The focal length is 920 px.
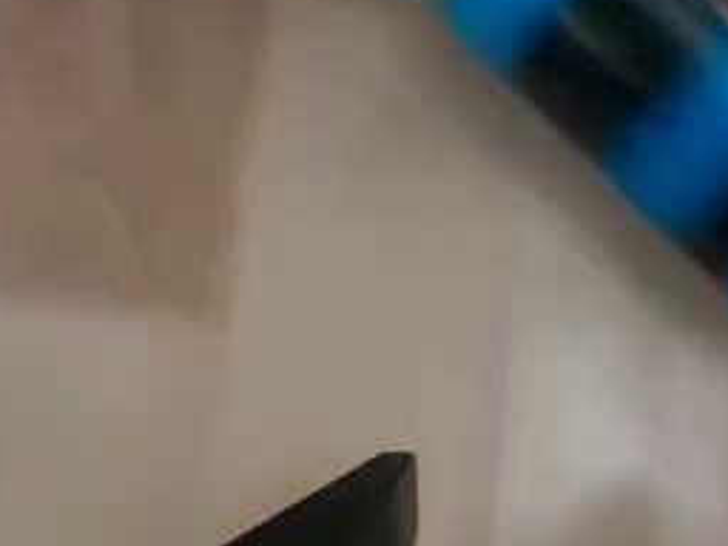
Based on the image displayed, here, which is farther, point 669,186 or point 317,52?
point 317,52

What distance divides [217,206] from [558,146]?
0.06 meters

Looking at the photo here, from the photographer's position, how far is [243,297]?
153mm

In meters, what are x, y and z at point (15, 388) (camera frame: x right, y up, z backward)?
(-0.050, -0.017, -0.149)

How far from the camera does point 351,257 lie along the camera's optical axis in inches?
6.10

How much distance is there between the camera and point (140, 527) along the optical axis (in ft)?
0.47

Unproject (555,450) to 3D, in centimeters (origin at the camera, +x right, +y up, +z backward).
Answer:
(3.1, -2.9, -14.8)

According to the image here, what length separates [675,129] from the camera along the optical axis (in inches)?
5.03

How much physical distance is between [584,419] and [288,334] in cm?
5.0

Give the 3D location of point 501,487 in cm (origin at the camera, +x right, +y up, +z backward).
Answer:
(2.2, -3.5, -14.7)

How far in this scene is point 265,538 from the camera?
83mm

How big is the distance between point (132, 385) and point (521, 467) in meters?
0.06

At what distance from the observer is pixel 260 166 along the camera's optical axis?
158mm

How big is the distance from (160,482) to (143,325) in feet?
0.08

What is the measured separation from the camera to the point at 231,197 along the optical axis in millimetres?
157

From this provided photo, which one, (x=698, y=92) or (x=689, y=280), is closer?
(x=698, y=92)

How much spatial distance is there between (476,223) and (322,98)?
33mm

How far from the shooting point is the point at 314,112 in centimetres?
16.1

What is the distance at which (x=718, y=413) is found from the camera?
0.493ft

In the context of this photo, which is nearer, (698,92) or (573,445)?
(698,92)

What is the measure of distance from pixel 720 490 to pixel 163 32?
0.12 metres
